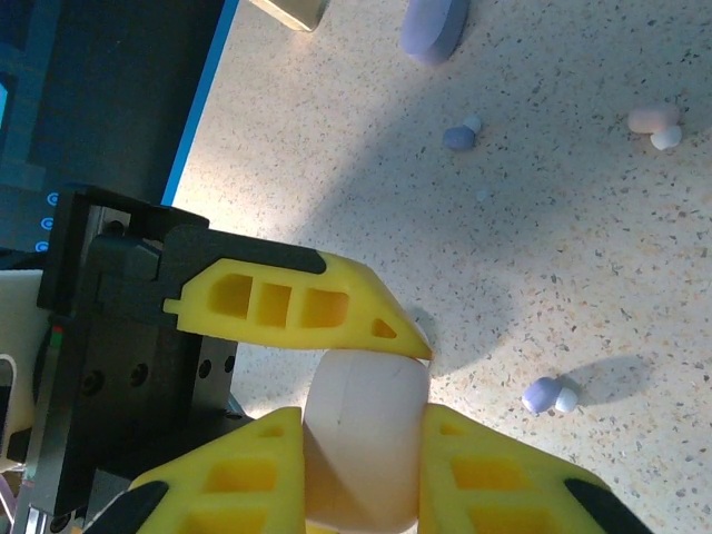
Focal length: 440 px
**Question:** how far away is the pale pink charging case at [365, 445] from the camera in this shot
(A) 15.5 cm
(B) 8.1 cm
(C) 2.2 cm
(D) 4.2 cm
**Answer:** B

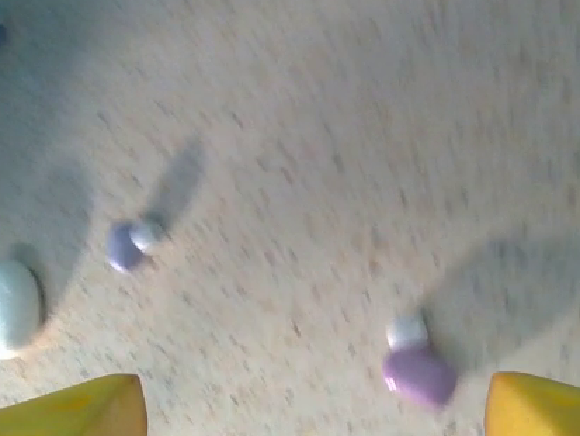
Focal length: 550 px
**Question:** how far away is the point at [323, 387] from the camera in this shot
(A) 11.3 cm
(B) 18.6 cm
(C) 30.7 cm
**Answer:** B

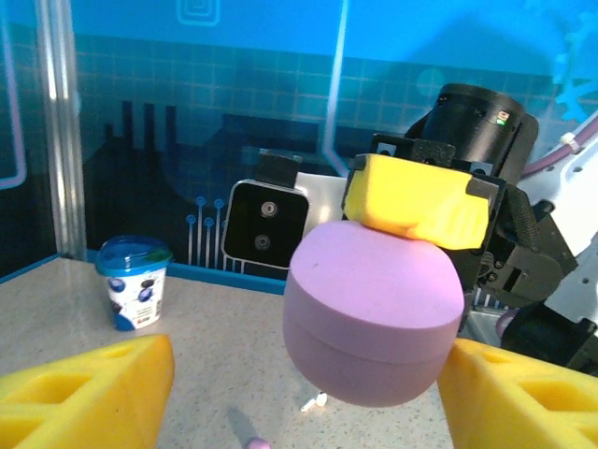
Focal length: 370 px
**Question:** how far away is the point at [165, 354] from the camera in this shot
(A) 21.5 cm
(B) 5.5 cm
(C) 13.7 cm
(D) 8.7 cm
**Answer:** D

